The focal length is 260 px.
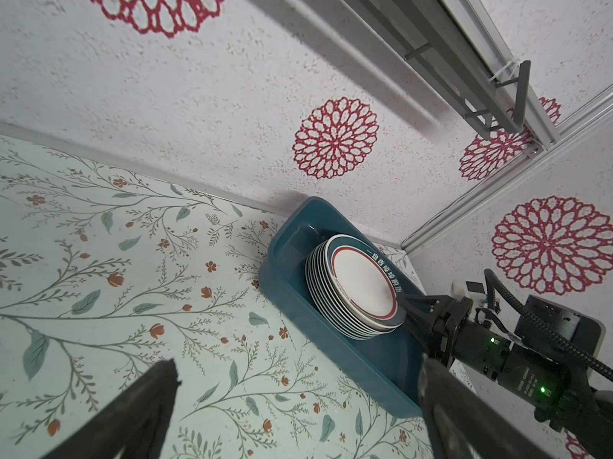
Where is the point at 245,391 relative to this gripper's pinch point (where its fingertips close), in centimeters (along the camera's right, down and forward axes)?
(-6.9, 13.3, 21.5)

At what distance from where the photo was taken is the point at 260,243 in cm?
46.1

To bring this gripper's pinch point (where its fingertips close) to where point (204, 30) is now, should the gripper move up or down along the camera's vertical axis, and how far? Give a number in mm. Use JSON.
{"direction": "up", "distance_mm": 288}

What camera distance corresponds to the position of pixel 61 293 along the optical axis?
0.837ft

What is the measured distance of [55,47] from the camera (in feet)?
0.964

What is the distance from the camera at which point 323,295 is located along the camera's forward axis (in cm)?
41.9

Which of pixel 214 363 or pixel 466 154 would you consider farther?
pixel 466 154

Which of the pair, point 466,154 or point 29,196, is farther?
point 466,154

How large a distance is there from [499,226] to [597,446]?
0.519 meters

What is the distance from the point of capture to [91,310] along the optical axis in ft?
0.862

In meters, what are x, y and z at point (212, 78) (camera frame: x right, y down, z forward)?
(-0.136, -0.205, 0.366)

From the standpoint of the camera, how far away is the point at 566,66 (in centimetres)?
49.0

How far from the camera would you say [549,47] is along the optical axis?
0.451 m

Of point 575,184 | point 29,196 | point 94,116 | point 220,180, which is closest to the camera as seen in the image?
point 29,196

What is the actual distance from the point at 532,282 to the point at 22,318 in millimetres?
877

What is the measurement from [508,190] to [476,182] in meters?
0.075

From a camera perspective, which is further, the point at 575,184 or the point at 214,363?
the point at 575,184

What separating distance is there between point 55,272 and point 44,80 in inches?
9.40

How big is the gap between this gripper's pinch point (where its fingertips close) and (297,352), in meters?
0.311

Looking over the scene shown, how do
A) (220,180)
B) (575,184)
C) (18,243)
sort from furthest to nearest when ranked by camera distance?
(575,184) > (220,180) > (18,243)

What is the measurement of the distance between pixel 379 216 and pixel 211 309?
0.525 m

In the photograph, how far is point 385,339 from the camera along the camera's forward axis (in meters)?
0.508

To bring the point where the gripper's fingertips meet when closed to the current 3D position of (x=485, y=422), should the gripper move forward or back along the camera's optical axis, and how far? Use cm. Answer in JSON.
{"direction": "back", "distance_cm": 3.0}

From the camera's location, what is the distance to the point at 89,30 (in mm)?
291

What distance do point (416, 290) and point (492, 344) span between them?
20.2 centimetres

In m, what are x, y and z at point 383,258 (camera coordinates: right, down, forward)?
(0.162, 0.058, 0.551)

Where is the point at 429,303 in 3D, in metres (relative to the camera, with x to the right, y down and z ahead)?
(0.204, 0.115, 0.436)
